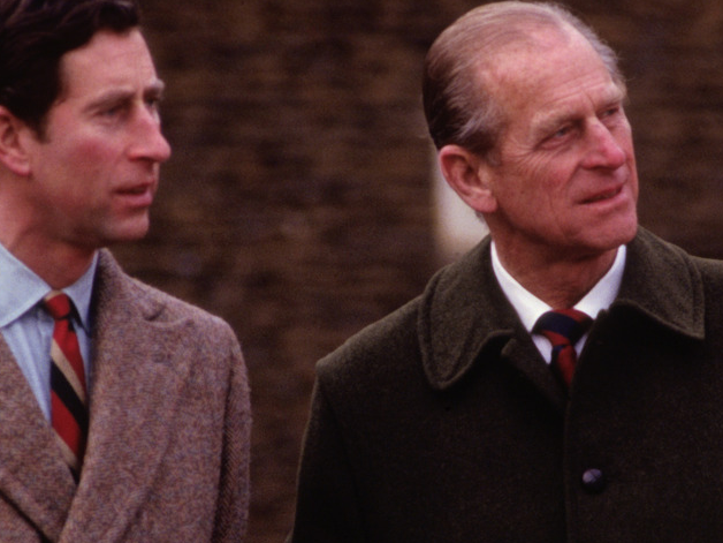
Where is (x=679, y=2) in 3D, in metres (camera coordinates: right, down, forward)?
(1.39, -1.17, 14.03)

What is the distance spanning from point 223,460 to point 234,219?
7.84 metres

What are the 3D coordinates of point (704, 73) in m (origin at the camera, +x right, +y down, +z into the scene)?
(1.49, -0.86, 14.05)

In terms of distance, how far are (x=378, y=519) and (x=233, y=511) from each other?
31cm

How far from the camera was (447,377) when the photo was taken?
20.0 ft

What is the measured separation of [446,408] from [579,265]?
0.37 m

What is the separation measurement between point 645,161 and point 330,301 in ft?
4.91

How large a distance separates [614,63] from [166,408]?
112cm

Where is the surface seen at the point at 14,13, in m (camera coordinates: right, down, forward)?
(-0.62, -0.46, 5.69)

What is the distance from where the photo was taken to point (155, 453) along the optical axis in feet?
19.0

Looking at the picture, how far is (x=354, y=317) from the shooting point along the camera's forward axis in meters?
13.9

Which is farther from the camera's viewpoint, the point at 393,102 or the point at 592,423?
the point at 393,102

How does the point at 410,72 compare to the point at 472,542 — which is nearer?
the point at 472,542

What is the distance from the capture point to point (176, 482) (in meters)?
5.82

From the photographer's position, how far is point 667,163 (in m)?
14.0

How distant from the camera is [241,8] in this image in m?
14.0

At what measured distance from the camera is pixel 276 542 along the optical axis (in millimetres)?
13845

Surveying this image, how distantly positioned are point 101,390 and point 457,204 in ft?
26.8

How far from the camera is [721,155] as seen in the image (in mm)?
14080

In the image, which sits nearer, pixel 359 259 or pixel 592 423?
pixel 592 423

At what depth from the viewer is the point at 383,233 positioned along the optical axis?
13.9 m
